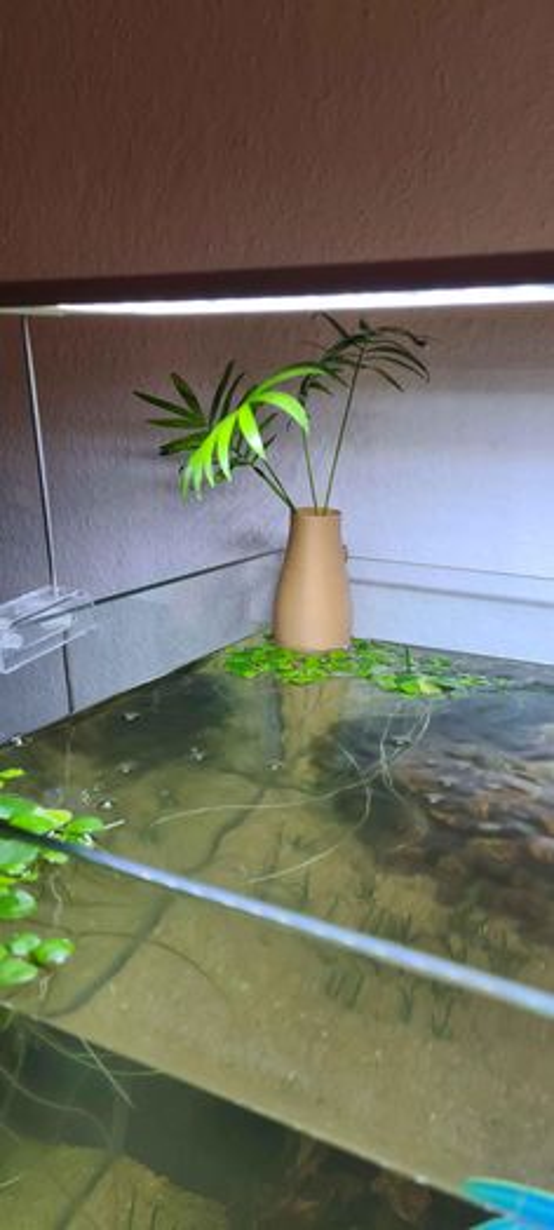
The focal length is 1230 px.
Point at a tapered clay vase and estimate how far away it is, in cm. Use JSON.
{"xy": [313, 585], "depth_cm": 105.9}
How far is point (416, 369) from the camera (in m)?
1.078
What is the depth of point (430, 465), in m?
1.099
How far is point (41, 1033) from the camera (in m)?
0.643
